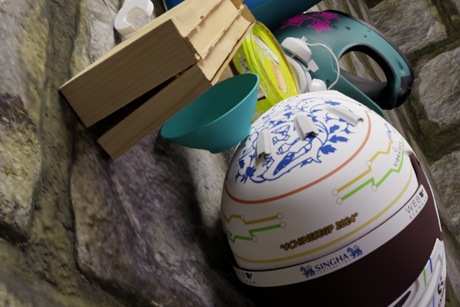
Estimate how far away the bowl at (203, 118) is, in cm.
76.5
